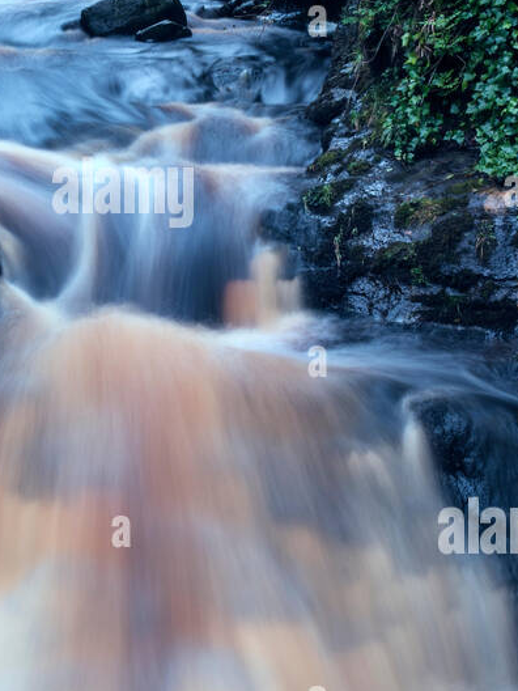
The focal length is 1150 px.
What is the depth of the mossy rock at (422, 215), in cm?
740.6
